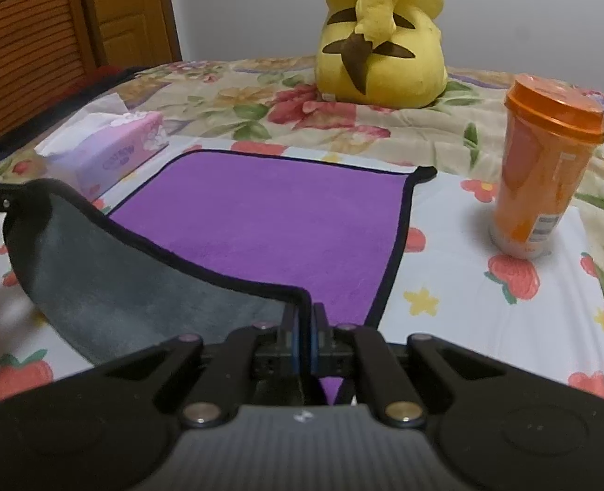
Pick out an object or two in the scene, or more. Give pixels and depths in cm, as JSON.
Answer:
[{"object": "orange lidded cup", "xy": [540, 171], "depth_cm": 19.3}]

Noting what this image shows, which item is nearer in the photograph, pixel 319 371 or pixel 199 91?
pixel 319 371

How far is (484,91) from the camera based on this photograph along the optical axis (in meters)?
0.59

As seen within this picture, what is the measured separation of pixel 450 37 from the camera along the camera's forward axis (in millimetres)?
1189

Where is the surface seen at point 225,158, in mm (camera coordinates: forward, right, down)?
(399, -92, -104)

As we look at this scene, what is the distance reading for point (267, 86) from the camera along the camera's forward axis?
0.70 m

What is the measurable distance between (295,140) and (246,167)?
0.419ft

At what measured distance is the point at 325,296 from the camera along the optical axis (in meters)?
0.23

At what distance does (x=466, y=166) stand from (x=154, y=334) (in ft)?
1.26

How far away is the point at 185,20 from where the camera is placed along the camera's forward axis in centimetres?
158.0

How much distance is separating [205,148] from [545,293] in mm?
414

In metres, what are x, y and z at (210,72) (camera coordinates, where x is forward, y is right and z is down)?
(0.821, -0.249, -0.463)

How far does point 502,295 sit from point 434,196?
5.06 inches

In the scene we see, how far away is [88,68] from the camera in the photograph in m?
0.76

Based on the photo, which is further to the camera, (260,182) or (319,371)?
(260,182)

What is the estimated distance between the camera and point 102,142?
358 millimetres

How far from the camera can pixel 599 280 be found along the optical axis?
0.718 ft

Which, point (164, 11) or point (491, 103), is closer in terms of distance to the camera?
point (491, 103)
